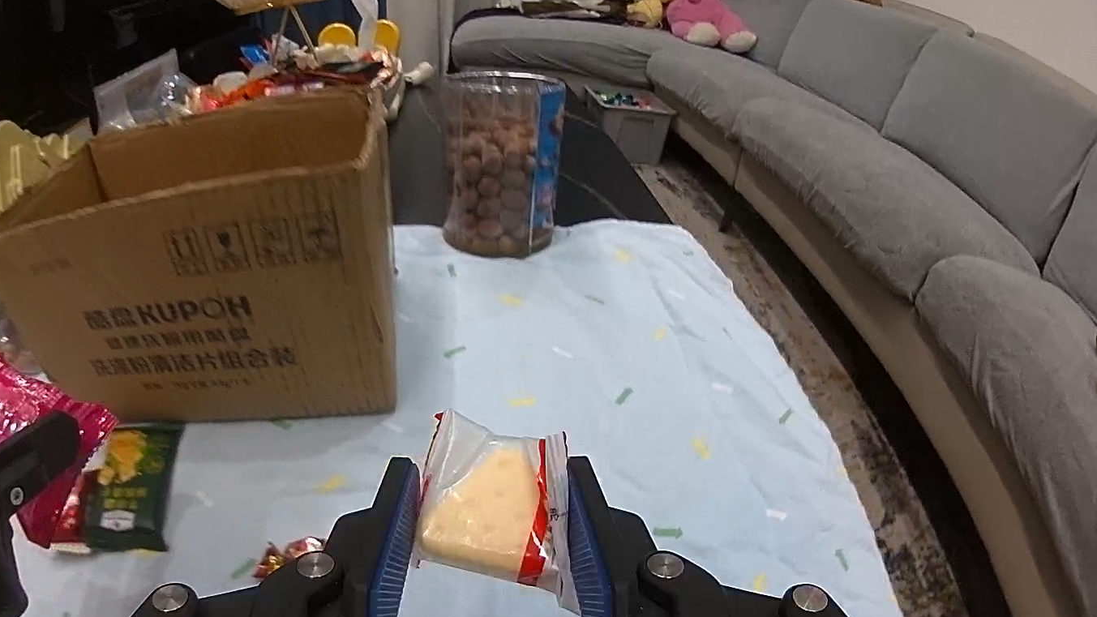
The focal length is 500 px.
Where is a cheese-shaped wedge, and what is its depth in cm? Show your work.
Location: (478, 526)
Opposite edges: (441, 495), (534, 521)
Apparent span = sqrt((534 - 441)^2 + (521 - 495)^2) = 97 px
Real span: about 2.3 cm
Depth = focal length * real span / apparent span = 500 * 2.3 / 97 = 11.9 cm
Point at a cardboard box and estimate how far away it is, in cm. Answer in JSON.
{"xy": [199, 270], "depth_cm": 19.9}
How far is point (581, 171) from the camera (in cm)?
57.6
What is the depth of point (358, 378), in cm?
26.0
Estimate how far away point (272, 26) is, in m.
2.041
